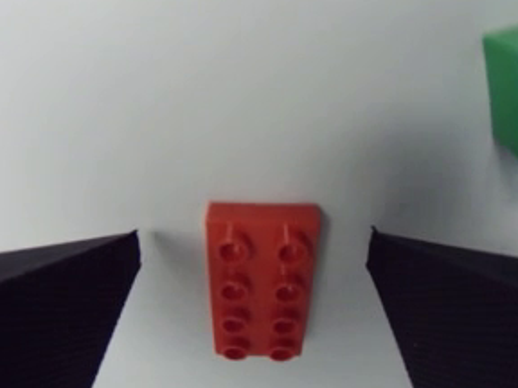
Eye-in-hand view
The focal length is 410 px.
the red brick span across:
1.2 inches
